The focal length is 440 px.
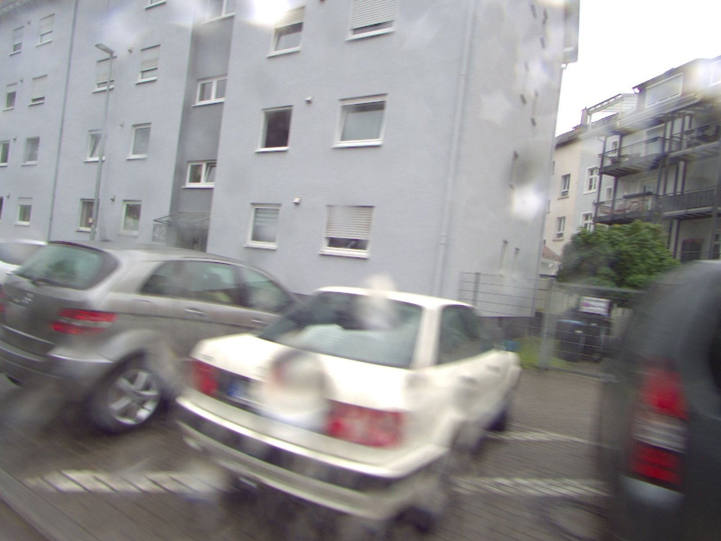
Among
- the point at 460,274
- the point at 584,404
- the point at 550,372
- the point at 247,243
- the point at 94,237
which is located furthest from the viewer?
the point at 94,237

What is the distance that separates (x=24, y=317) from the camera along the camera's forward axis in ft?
12.2

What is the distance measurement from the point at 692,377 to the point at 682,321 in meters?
0.24

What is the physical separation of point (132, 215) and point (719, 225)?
30607 mm

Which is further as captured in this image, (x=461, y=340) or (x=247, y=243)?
(x=247, y=243)

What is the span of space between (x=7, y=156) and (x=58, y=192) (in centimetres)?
547

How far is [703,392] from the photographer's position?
190 cm

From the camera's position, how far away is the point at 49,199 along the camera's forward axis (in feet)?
63.3

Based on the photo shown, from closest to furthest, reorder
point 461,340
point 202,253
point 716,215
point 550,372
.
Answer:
point 461,340 → point 550,372 → point 202,253 → point 716,215

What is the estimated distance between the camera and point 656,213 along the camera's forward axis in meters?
26.8

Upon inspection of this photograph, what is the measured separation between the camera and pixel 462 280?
1067 centimetres

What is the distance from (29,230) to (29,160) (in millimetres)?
3488

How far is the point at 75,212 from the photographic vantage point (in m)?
18.1

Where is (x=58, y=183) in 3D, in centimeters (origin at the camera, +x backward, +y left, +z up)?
(-1897, 1306, 361)

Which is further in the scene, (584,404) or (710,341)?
(584,404)

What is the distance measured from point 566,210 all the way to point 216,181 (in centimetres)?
3050

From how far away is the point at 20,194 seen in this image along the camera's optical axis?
2067cm

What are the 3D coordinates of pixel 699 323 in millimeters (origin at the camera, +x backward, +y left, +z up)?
(-1980, -1476, -222)

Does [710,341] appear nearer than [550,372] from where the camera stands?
Yes

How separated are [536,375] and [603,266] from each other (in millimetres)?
7729

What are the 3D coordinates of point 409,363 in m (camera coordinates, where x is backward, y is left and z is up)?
(-5.24, -0.58, -1.05)

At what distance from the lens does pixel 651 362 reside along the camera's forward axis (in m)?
2.19

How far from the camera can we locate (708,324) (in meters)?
1.96
